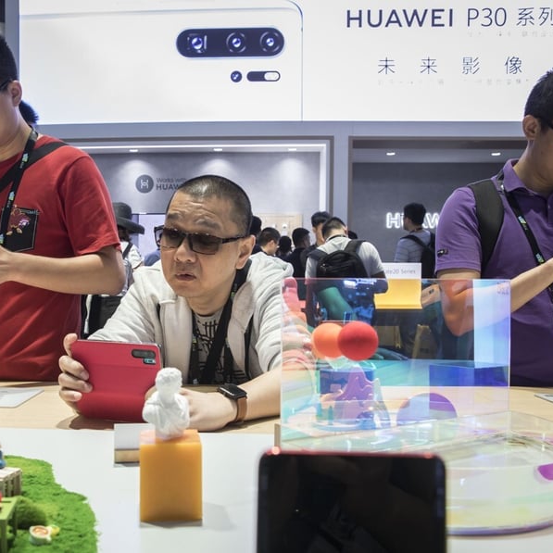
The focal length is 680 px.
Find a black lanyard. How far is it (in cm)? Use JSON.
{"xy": [538, 251], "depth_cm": 134.5}
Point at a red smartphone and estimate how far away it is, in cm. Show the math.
Pixel: (117, 378)
Edge pixels: (110, 420), (122, 342)
Span in the image = √((122 - 110)² + (420 - 342)²) = 79 px
Actual span ≈ 11.5 cm
Depth = focal length · actual span / span in the image = 680 · 11.5 / 79 = 99.0 cm
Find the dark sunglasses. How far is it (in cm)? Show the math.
Pixel: (192, 240)
Edge pixels: (156, 236), (244, 237)
Span in the image = √((244 - 156)² + (237 - 236)²) = 88 px
Actual span ≈ 15.1 cm
Depth = focal length · actual span / span in the image = 680 · 15.1 / 88 = 116.7 cm
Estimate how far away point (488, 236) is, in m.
1.360
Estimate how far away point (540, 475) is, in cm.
71.2
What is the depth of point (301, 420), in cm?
81.6
